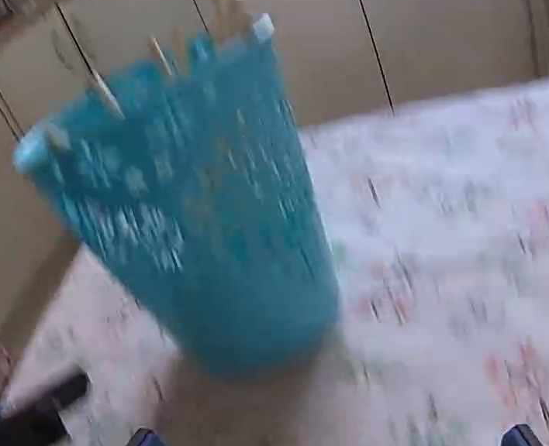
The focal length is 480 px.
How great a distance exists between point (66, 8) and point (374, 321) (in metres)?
1.24

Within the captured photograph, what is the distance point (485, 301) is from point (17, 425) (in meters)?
0.23

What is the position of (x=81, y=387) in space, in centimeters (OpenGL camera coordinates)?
(-10.4, -8.2, -22.7)

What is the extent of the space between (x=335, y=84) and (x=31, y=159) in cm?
102.1

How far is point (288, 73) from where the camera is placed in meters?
1.13

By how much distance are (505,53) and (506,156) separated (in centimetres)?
80.2

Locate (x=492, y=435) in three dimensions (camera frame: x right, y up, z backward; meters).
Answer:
(0.090, -0.087, -0.170)

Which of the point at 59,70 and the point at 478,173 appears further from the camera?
the point at 59,70

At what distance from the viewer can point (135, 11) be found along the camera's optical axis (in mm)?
1094

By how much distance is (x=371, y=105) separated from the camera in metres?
1.14

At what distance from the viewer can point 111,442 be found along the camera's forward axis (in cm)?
25.0

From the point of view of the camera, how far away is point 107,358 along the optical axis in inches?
12.40

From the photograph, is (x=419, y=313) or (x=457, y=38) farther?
(x=457, y=38)

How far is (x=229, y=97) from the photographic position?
17.6cm

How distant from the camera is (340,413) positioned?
0.696ft

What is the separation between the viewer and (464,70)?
1020 millimetres

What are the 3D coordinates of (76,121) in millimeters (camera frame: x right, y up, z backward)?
(-110, 59, -245)

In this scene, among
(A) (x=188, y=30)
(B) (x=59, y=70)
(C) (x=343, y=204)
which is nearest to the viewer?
(C) (x=343, y=204)

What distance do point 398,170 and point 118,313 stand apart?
0.799 feet

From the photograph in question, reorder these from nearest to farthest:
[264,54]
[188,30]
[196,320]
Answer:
1. [264,54]
2. [196,320]
3. [188,30]

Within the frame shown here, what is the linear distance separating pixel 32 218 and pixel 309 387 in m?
1.43

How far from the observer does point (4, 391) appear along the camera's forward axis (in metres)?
0.89

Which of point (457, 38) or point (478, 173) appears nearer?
point (478, 173)
